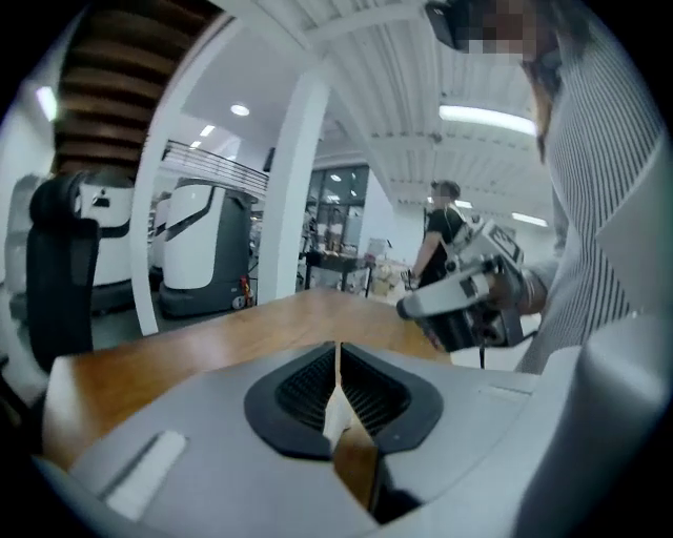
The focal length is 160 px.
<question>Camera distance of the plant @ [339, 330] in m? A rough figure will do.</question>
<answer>Not in the image.</answer>
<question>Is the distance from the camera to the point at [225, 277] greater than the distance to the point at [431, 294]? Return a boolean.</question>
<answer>True</answer>
